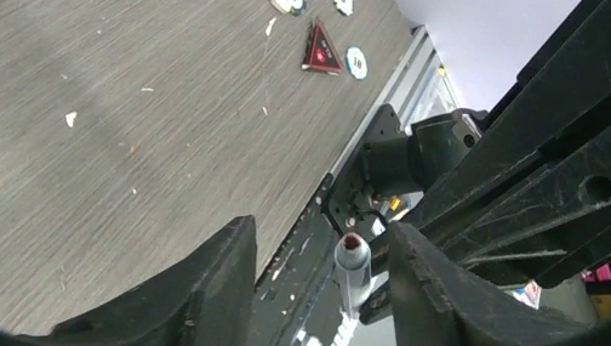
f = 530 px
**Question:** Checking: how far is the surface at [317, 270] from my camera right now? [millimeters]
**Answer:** The estimated depth of the surface at [317, 270] from the camera is 501 millimetres.

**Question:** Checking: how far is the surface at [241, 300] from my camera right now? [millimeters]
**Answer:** The estimated depth of the surface at [241, 300] from the camera is 116 millimetres.

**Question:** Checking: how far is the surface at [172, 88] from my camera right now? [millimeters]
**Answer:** The estimated depth of the surface at [172, 88] from the camera is 407 millimetres.

